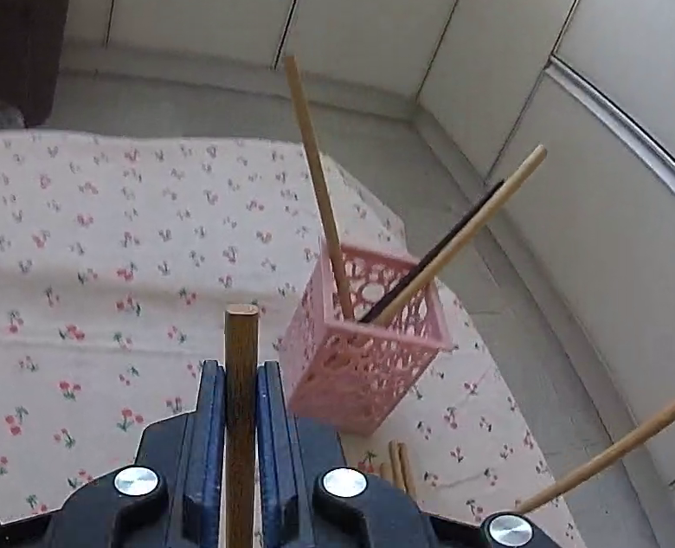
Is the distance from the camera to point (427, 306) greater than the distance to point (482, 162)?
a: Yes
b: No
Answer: b
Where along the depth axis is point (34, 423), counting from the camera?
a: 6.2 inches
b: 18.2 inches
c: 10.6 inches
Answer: c
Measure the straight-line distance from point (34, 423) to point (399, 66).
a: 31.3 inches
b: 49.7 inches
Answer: b
